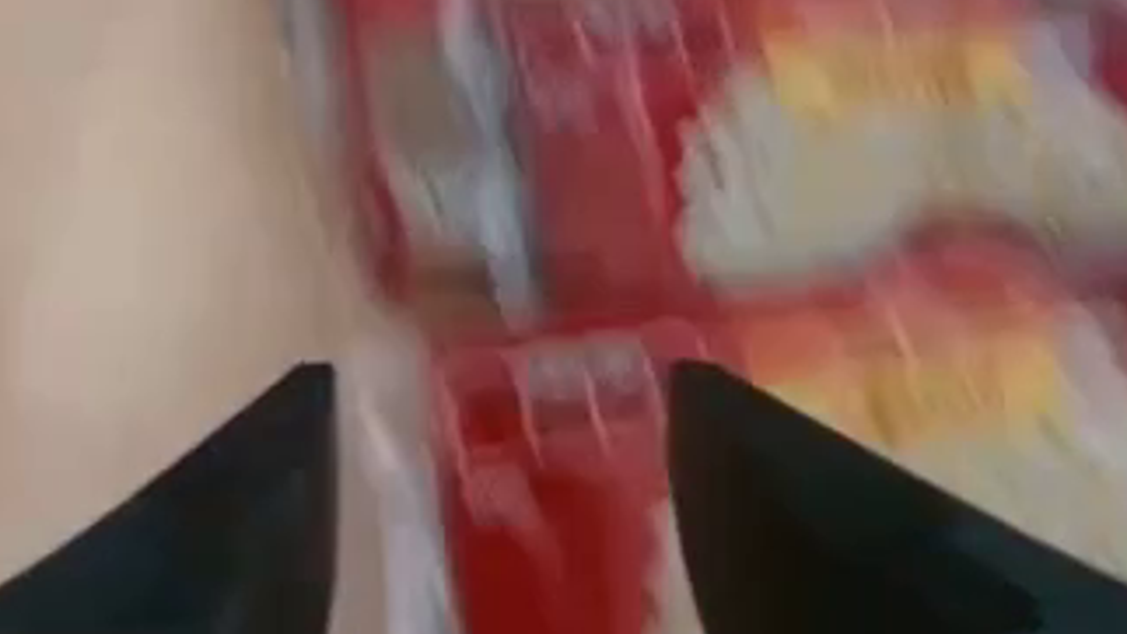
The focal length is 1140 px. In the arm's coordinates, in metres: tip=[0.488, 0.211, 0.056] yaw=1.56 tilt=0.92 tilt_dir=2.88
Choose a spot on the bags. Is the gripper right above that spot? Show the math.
Bags: at (838, 169)
Where the gripper would land: (348, 542)
Error right in the picture ≈ 0.080 m
Error up in the picture ≈ 0.066 m
Picture right, in the arm's axes = (cos(yaw), sin(yaw)) = (cos(1.56), sin(1.56)) = (0.011, 1.000)
Picture up, in the arm's axes = (-sin(yaw), cos(yaw)) = (-1.000, 0.011)
Move = error right * picture right + error up * picture up = 0.080 * (0.011, 1.000) + 0.066 * (-1.000, 0.011) = (-0.065, 0.081) m
New position = tip + move = (0.488, 0.211) + (-0.065, 0.081) = (0.423, 0.292) m
Distance to move = sqrt((-0.065)^2 + 0.081^2) = 0.104 m
Lined up (within 0.02 m)? 0.104 >= 0.02, so no
